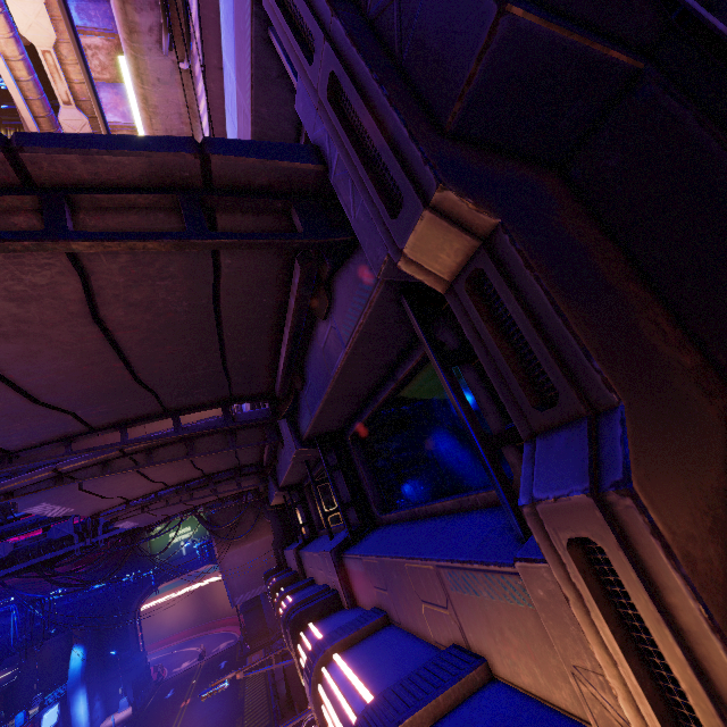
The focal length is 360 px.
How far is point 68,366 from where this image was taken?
130 inches

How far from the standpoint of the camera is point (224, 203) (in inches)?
88.4

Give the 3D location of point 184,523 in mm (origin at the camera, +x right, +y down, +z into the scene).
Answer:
(-24932, 22241, 50656)

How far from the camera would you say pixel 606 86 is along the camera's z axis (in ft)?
4.07

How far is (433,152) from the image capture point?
123 cm

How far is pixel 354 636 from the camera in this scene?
3.61m

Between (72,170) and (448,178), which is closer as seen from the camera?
(448,178)

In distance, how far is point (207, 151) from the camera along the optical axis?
2041mm

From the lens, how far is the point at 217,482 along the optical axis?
34.6 feet

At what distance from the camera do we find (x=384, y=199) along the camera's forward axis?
1.48 metres

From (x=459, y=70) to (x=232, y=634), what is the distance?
73.7 metres

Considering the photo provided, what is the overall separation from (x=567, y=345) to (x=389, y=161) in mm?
915

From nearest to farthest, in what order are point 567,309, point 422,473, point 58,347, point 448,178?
point 567,309, point 448,178, point 58,347, point 422,473

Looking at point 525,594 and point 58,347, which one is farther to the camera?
point 58,347

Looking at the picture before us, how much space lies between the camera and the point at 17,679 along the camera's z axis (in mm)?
39438

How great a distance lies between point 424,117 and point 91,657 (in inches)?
2374

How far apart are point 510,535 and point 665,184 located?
1793mm

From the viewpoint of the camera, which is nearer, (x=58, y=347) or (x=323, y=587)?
(x=58, y=347)

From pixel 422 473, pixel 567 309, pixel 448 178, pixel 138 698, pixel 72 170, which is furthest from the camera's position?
pixel 138 698

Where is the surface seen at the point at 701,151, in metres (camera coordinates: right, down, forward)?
(1.04, -0.65, 1.12)

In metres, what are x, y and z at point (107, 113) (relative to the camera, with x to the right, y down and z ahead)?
(-4.59, -4.49, 6.52)

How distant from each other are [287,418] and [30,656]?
194 feet

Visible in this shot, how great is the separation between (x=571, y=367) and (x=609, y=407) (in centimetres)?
14
